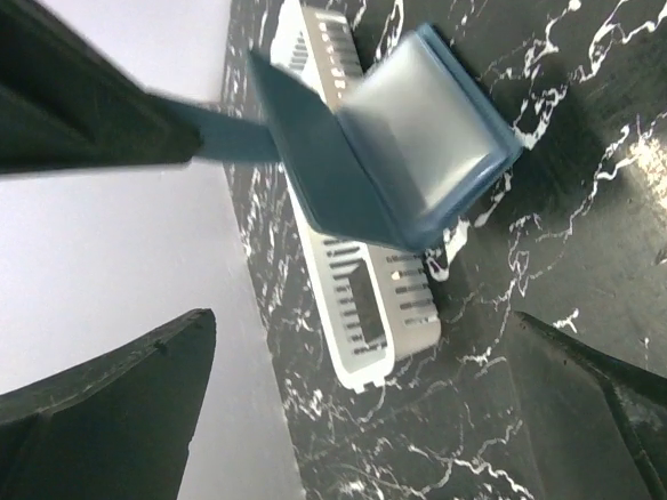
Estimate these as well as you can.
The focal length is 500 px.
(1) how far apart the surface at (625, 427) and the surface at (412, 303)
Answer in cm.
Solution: 20.7 cm
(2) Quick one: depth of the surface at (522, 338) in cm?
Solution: 13.2 cm
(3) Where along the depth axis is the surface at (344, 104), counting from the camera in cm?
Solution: 28.4 cm
